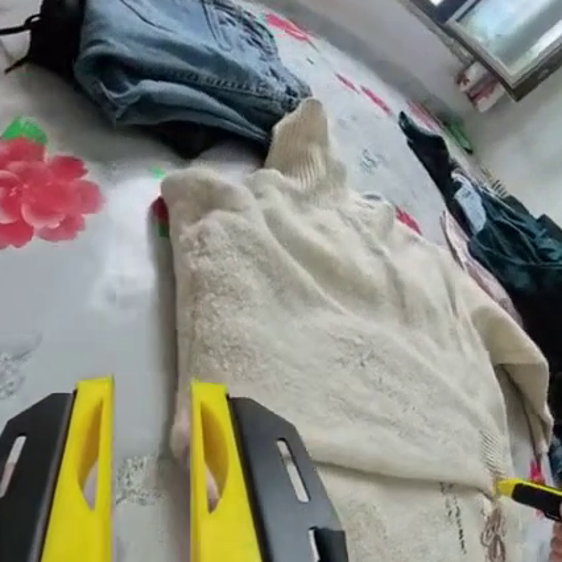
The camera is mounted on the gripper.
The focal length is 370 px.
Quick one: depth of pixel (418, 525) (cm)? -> 32.6 cm.
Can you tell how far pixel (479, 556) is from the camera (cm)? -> 37.5 cm.
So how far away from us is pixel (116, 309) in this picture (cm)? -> 26.7 cm.
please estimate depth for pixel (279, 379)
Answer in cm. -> 28.8 cm.
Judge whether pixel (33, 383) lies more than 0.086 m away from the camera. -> Yep.
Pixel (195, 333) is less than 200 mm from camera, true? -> Nope.
